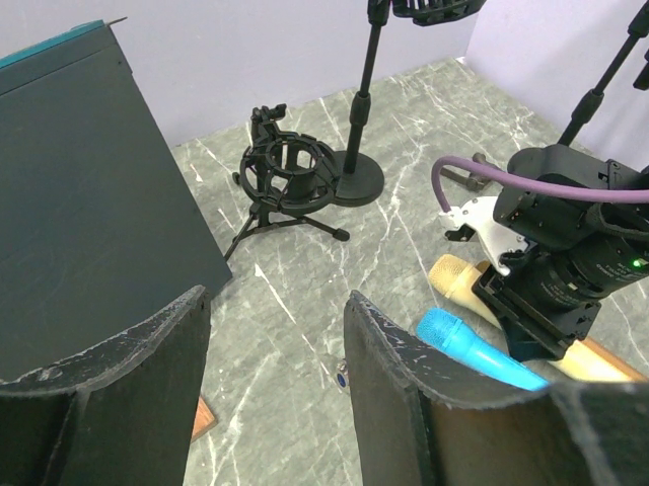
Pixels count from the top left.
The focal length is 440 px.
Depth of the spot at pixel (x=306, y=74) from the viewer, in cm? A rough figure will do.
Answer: 75 cm
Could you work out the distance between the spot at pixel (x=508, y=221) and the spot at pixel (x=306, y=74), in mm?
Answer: 522 mm
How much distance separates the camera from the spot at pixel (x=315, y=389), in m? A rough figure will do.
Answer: 0.47 m
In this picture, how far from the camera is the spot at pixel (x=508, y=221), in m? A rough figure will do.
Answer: 0.34 m
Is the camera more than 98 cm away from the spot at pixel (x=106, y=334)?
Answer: no
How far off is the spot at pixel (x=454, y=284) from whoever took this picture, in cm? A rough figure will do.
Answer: 51 cm
